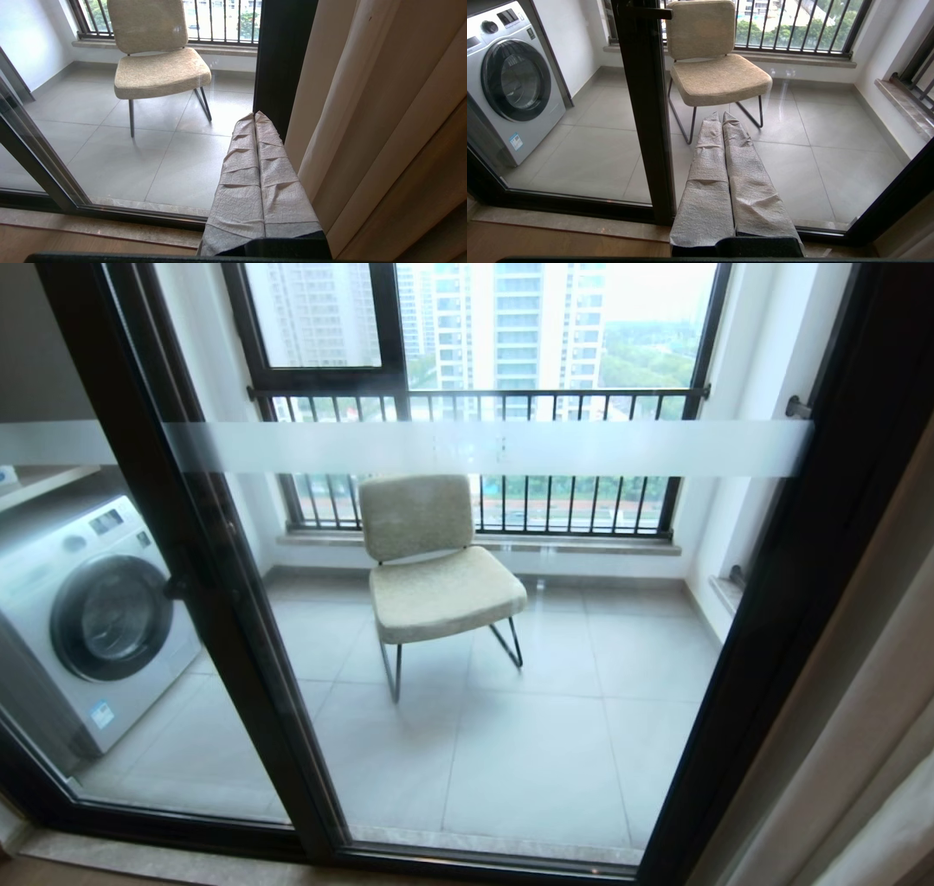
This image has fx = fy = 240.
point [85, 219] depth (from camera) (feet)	4.0
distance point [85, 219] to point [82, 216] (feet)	0.1
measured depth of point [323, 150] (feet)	1.3
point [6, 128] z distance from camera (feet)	2.8
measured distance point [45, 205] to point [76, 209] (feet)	0.7
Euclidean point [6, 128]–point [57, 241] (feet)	2.0
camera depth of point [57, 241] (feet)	3.8
